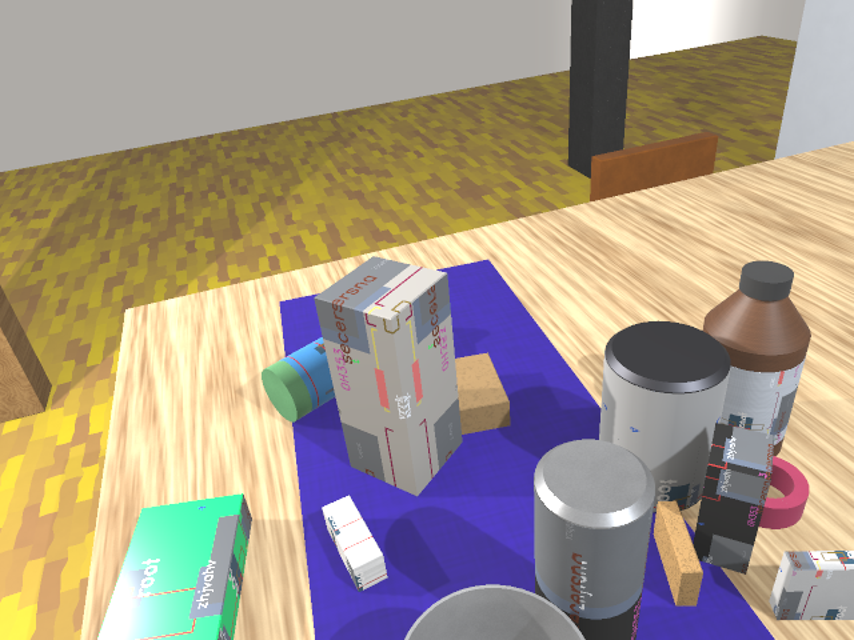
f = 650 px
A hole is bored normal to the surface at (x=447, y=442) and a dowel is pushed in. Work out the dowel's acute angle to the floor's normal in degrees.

roughly 90 degrees

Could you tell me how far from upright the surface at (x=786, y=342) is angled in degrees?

roughly 36 degrees

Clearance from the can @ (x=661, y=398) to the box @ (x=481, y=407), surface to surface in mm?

roughly 75 mm

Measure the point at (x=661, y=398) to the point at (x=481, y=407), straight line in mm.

roughly 158 mm

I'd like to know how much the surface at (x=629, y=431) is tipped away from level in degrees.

roughly 90 degrees

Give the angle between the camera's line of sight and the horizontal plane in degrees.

roughly 32 degrees

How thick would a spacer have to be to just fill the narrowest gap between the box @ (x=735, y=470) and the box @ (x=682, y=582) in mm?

roughly 6 mm

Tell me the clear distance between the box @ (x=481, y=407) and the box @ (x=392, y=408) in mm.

roughly 5 mm

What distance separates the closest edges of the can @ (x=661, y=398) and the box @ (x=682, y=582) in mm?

roughly 14 mm

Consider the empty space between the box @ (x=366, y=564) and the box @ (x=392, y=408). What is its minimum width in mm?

roughly 37 mm

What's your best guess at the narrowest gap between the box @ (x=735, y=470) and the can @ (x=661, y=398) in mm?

roughly 5 mm

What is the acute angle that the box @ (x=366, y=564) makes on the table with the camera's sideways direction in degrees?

roughly 63 degrees

